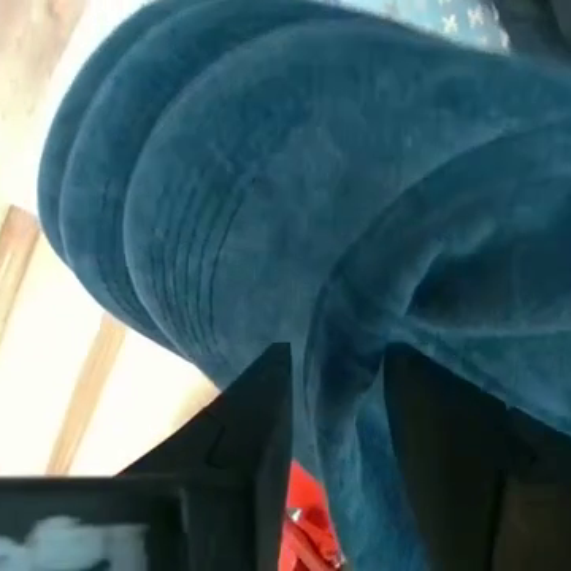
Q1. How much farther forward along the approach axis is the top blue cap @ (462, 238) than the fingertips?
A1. approx. 12 millimetres

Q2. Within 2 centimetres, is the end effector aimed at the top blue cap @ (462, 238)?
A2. no

